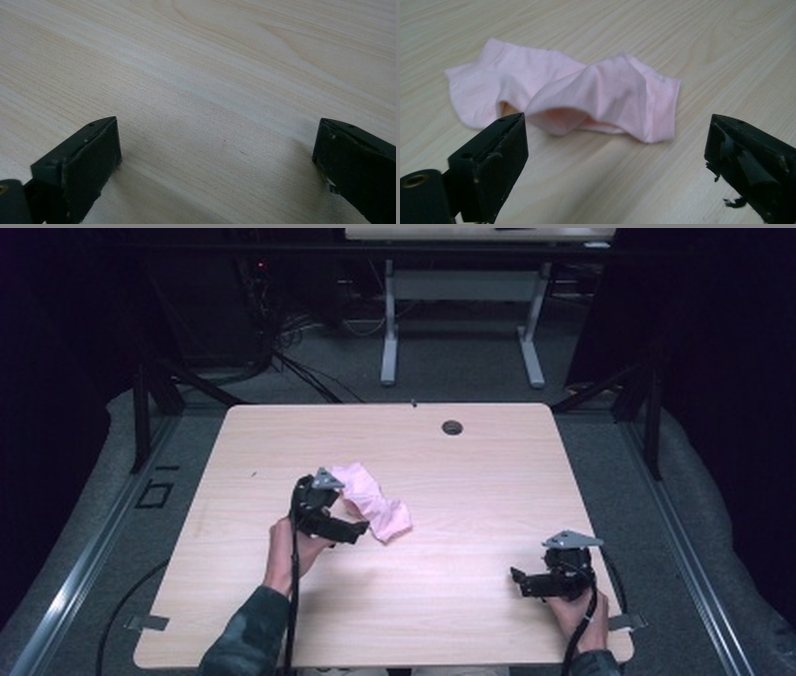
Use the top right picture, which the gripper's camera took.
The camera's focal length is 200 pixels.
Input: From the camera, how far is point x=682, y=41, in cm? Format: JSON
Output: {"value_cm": 23.7}
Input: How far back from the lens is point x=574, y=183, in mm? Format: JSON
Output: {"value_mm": 162}
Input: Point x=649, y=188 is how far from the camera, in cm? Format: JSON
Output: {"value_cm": 16.3}
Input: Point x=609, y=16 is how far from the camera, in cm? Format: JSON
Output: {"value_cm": 25.0}
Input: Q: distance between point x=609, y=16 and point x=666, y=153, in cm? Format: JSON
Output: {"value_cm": 17.7}
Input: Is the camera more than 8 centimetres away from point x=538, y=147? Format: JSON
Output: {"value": true}
